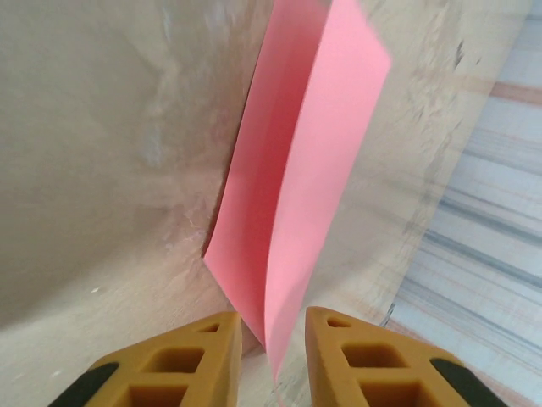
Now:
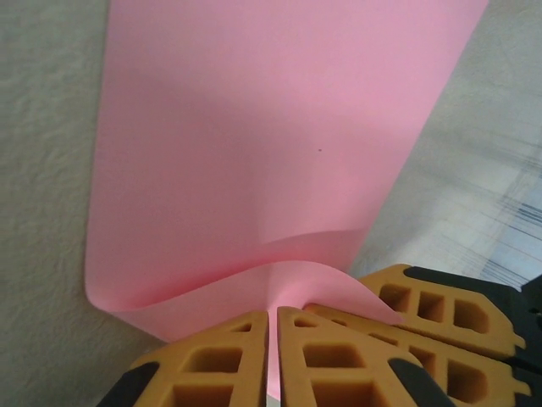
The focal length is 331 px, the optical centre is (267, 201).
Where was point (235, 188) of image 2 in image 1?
[198, 286]
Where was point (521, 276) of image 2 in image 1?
[429, 290]
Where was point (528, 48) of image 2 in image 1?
[390, 150]
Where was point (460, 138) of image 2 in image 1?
[349, 213]
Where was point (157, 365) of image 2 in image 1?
on the gripper
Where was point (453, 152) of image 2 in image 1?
[345, 222]
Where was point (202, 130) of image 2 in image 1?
[182, 265]
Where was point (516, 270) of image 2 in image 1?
[425, 285]
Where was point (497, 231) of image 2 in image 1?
[406, 256]
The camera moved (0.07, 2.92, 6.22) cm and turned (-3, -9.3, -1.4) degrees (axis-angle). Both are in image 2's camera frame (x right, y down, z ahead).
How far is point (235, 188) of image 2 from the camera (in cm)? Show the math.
Same point in image 1: (198, 286)
Lens distortion: small
Corrected for the turn = (198, 286) rotated by (3, 9.3, 1.4) degrees = (251, 265)
Disparity in y = 265 - 188 = 77 px
Pixels from centre = 265 - 201 = 64 px
Depth = (focal length * move down - pixels from centre * move ahead) / disparity = (331 * 2.92 - 64 * 6.22) / 77 = (966.52 - 398.08) / 77 = 568.44 / 77 = 7.4 cm
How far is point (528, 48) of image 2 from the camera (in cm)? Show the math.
Same point in image 1: (390, 150)
Lens distortion: small
Corrected for the turn = (390, 150) rotated by (3, 9.3, 1.4) degrees = (459, 131)
Disparity in y = 131 - 48 = 83 px
Pixels from centre = 131 - 201 = -70 px
Depth = (focal length * move down - pixels from centre * move ahead) / disparity = (331 * 2.92 - (-70) * 6.22) / 83 = (966.52 - (-435.4)) / 83 = 1401.92 / 83 = 16.9 cm
